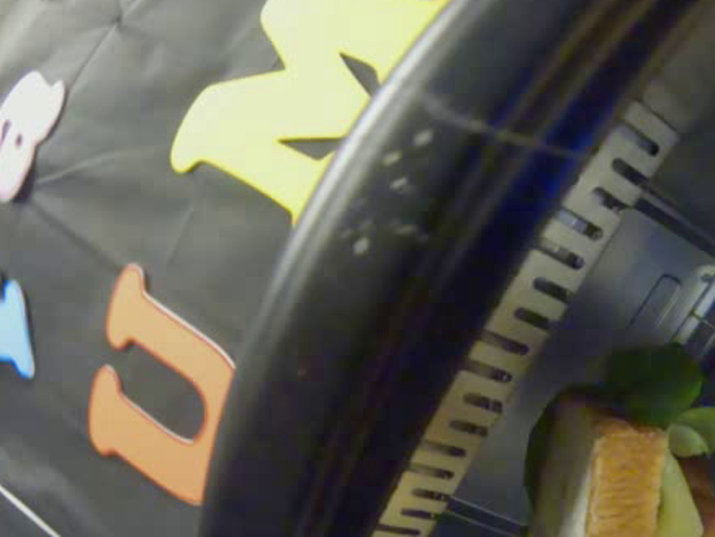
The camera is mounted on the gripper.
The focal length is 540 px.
The camera is separated from point (197,166) by 67.1 cm.
The distance between the lens and point (200,383) is 66.7 cm.
The z-distance from the camera to point (710,315) is 23.7 cm.
In camera coordinates, point (360,17) has a depth of 57.4 cm.
Point (242,103) appears at a camera distance of 64.2 cm.
The straight-line distance between point (242,103) and point (197,166) is 10.2 cm.
The Euclidean distance from point (360,17) to point (200,383) measures 52.3 cm.
Judging by eye, point (229,225) is 64.3 cm from the camera.
